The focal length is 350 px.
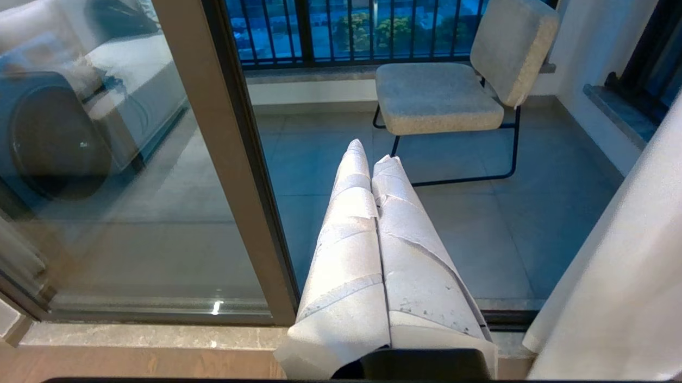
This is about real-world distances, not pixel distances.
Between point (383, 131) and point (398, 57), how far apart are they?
0.498 m

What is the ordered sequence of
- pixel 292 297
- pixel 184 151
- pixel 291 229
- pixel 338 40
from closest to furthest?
pixel 184 151
pixel 292 297
pixel 291 229
pixel 338 40

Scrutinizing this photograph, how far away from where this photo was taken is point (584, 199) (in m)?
1.386

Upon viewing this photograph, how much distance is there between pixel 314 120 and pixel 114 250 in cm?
130.2

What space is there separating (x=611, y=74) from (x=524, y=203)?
653 millimetres

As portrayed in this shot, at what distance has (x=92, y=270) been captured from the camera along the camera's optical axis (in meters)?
1.073

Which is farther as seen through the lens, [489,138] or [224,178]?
[489,138]

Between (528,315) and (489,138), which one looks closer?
(528,315)

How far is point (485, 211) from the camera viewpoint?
1.389 meters

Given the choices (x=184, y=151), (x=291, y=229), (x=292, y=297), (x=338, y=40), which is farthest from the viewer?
(x=338, y=40)

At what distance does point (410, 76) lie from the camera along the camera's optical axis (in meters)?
1.645

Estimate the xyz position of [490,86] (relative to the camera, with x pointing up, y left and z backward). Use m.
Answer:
(0.445, -0.640, -1.494)

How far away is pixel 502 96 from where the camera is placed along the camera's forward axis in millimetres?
1355

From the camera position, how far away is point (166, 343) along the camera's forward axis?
118.2 cm

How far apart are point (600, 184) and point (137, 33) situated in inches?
65.39

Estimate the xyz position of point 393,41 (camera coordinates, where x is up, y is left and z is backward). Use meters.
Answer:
(0.865, -0.307, -2.039)

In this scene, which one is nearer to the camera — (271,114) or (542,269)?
(542,269)

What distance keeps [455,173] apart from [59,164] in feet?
4.485

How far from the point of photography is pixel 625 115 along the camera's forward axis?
125.8 cm

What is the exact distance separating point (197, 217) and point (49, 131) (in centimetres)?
33.9

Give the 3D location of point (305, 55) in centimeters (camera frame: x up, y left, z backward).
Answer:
(82.9, 21.2, -214.9)

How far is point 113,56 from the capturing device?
1.902 feet

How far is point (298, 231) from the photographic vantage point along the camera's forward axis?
4.794 ft
